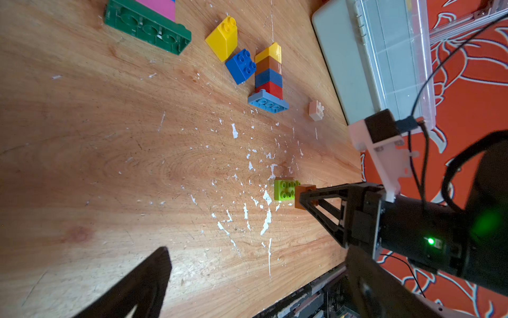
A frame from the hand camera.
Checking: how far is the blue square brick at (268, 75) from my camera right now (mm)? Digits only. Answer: 266
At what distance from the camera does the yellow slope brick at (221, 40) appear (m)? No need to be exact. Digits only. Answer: 0.22
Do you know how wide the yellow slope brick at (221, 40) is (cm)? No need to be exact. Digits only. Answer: 4
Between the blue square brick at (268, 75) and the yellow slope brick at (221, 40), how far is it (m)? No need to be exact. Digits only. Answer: 0.08
